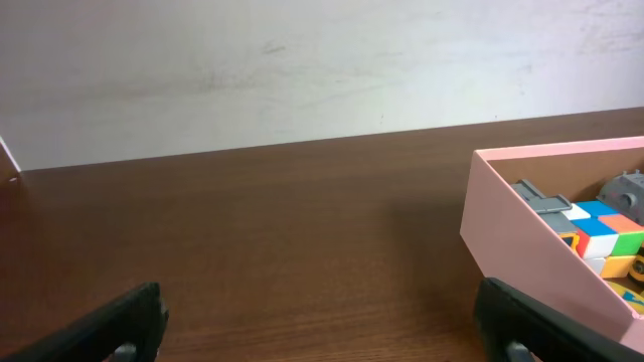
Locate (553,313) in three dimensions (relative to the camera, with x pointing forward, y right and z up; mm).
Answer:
(70, 50, -28)

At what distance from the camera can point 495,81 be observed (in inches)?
23.26

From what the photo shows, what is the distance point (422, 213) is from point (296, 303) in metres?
0.191

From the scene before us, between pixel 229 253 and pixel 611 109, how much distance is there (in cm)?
75.0

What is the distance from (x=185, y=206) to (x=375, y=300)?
30.1 cm

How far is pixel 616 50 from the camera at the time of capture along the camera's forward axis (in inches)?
22.73

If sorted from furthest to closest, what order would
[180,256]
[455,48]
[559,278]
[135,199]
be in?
[455,48] > [135,199] > [180,256] > [559,278]

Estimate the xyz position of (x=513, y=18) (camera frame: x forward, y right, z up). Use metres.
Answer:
(0.542, 0.320, 0.274)

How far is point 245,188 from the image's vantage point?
490mm

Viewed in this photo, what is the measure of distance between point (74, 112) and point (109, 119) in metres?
0.057

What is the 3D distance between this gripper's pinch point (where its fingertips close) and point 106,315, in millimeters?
53

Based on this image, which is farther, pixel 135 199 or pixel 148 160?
pixel 148 160

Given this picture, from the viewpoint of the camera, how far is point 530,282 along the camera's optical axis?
23.4cm

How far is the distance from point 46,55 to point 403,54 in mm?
589

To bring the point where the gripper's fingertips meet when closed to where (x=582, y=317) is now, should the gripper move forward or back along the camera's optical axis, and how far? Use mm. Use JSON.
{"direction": "forward", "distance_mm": 90}

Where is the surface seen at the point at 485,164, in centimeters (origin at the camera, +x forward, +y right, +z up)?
(29.1, 14.6, 1.6)

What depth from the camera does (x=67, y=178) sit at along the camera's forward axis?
57.6 cm

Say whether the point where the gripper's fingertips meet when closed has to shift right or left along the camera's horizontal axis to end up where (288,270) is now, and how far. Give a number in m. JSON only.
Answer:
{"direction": "left", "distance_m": 0.034}

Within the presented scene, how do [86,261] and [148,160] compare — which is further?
[148,160]

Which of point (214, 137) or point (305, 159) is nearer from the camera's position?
point (305, 159)

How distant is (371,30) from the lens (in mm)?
538

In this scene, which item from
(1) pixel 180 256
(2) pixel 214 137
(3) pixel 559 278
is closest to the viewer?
(3) pixel 559 278

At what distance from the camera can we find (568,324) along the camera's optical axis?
0.214 feet

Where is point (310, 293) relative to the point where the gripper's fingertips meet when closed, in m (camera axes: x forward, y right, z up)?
(0.214, -0.011, -0.072)

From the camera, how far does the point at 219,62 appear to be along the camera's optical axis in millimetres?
548

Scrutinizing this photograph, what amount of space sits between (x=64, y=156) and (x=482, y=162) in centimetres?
70.6

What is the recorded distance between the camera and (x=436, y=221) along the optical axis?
38.4cm
